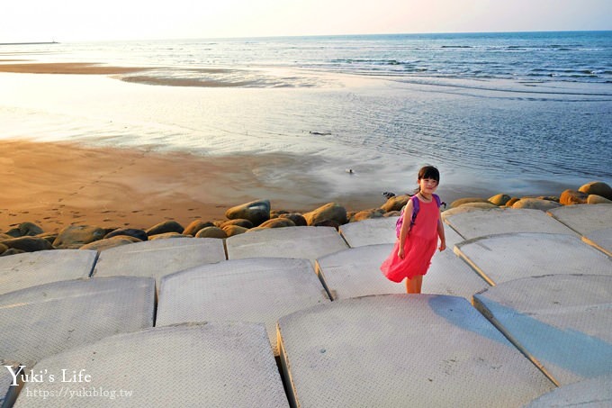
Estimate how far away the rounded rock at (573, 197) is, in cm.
655.9
